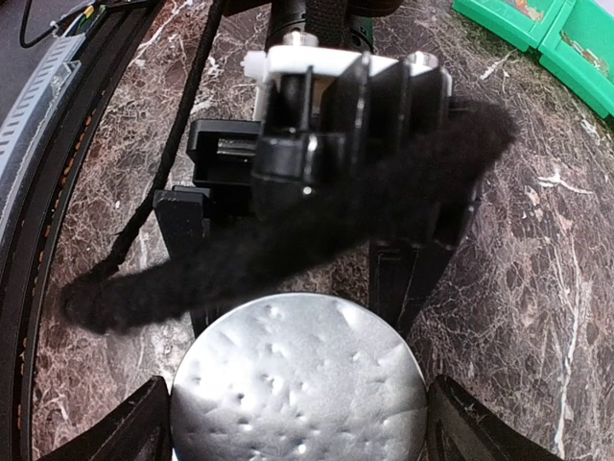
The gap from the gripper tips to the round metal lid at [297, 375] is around 0.9 centimetres.
